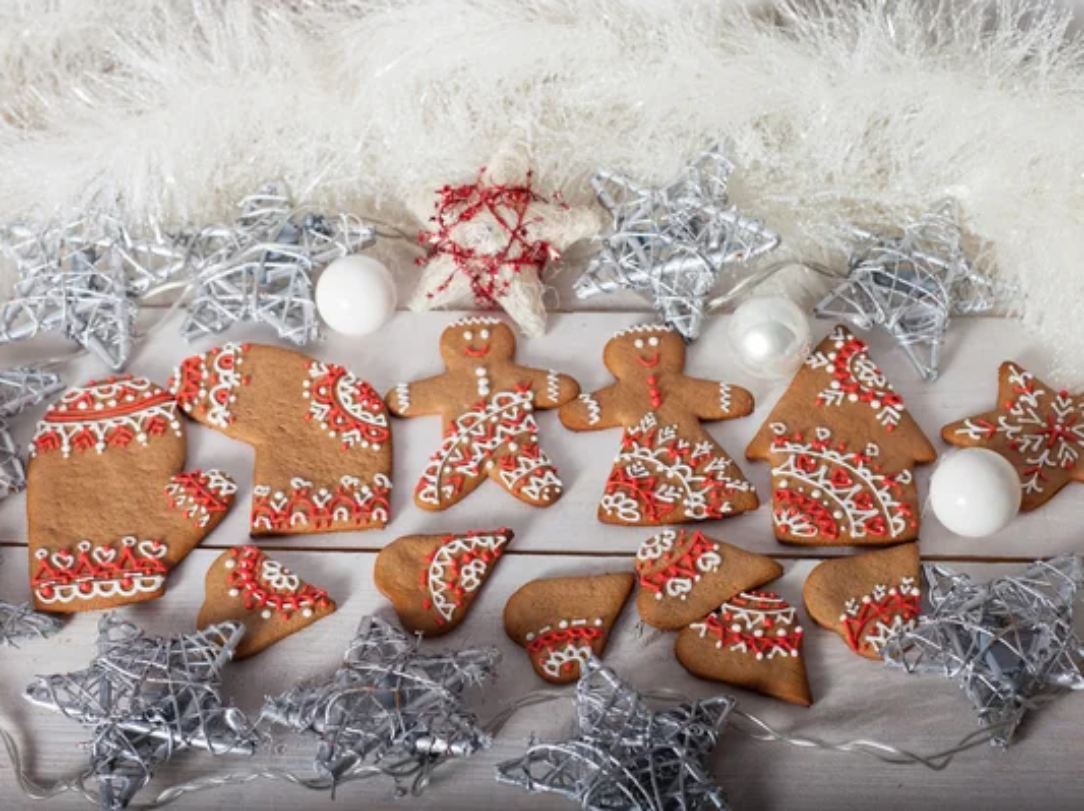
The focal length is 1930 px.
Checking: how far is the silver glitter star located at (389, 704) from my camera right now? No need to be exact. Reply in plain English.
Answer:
Close to 79 centimetres.
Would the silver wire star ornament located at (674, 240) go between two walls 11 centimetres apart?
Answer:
yep
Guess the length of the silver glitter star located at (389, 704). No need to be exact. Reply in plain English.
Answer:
Maybe 10 centimetres.
